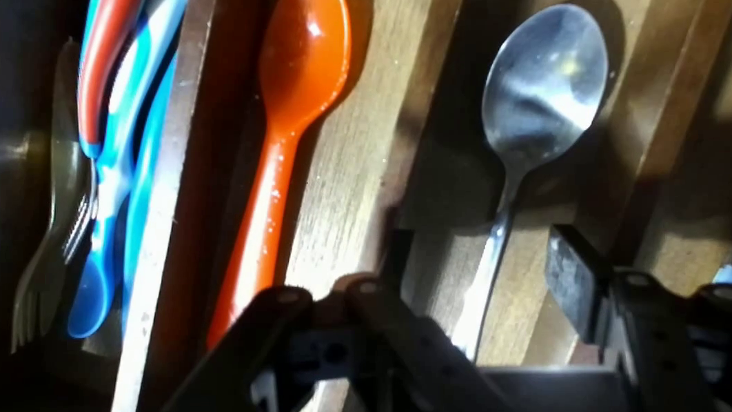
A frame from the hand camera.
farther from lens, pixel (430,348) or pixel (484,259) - pixel (484,259)
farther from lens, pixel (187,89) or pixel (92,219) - pixel (92,219)
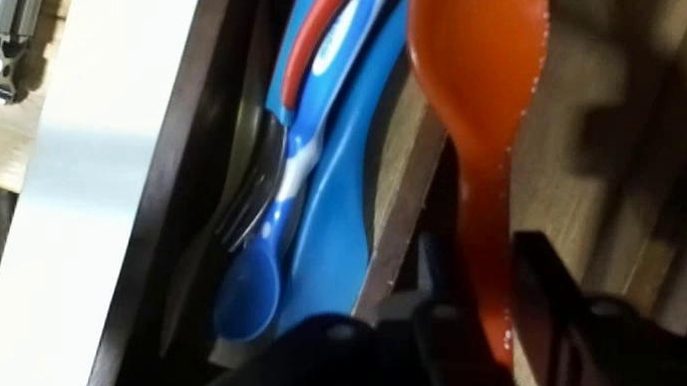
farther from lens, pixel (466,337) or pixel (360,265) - pixel (360,265)
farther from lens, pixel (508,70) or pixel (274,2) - pixel (274,2)
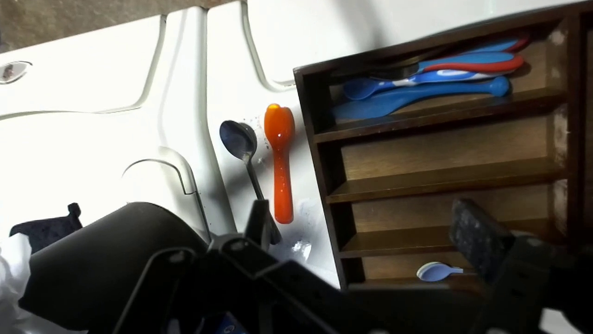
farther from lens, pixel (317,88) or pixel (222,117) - pixel (222,117)
